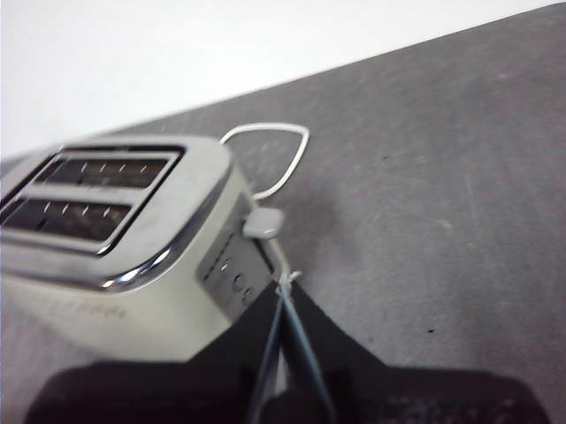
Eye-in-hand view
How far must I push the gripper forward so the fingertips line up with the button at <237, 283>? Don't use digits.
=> Six inches.
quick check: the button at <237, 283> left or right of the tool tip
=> Left.
